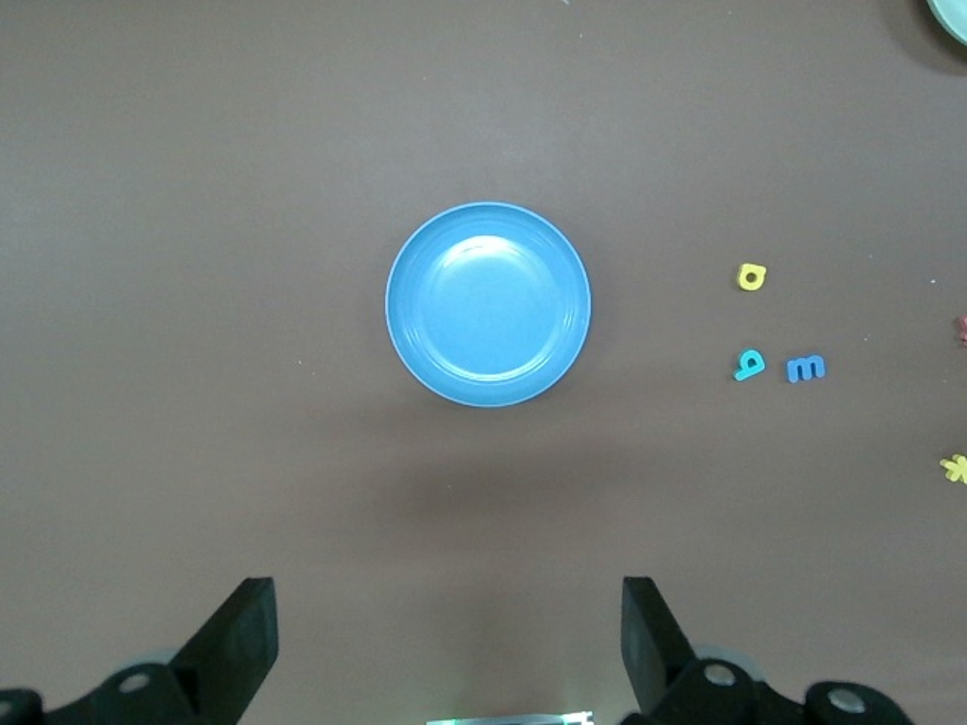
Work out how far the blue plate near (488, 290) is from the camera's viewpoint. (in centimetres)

57.9 centimeters

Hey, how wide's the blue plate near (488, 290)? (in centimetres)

19.7 centimeters

